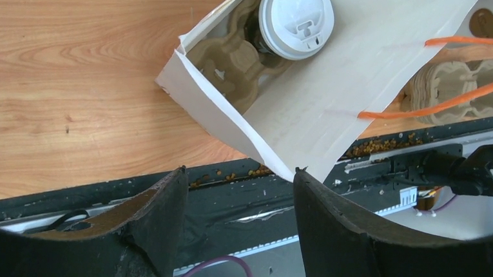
Measure the sideways offset of the white lid seen at (295, 9) from the jaws.

57 millimeters right

gap between jaw tips and the paper bag seen at (371, 66)?

about 151 millimeters

how far away is the white lid seen at (295, 9) from the camera in this shot

about 298 millimeters

